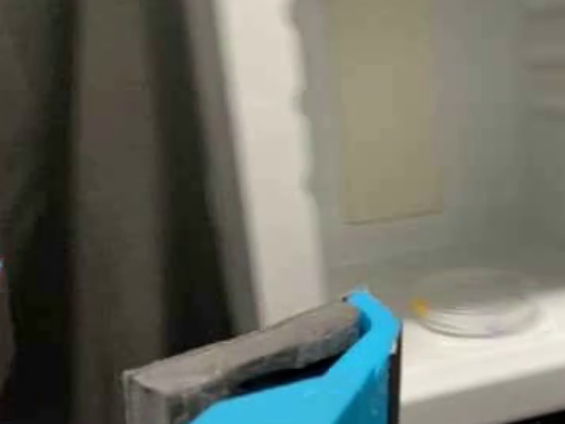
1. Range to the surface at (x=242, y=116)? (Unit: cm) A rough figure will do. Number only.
31
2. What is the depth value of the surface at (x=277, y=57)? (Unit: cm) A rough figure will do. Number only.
30
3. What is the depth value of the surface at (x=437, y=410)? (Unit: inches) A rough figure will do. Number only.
17
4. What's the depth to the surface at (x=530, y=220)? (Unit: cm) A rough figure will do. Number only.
68
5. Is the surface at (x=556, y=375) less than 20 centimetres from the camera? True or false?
False
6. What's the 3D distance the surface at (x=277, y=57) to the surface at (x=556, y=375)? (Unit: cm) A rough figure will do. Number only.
25
